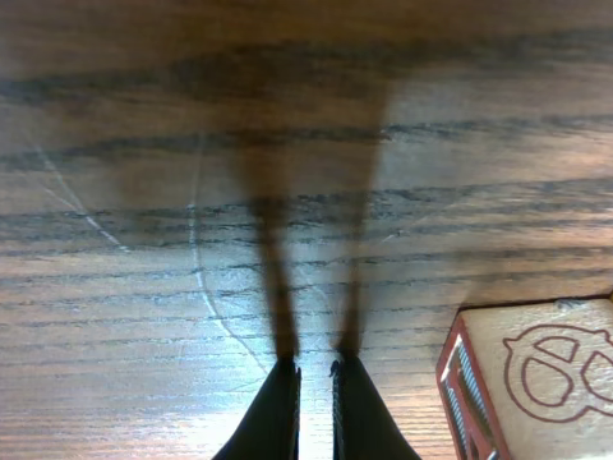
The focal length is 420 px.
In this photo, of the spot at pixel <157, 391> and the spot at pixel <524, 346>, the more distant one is the spot at pixel <157, 391>.
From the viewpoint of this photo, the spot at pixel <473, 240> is 6.7 centimetres away.
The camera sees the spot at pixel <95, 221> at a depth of 6.0 centimetres.
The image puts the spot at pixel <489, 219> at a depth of 6.4 centimetres.
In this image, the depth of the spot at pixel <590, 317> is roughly 7.7 centimetres.
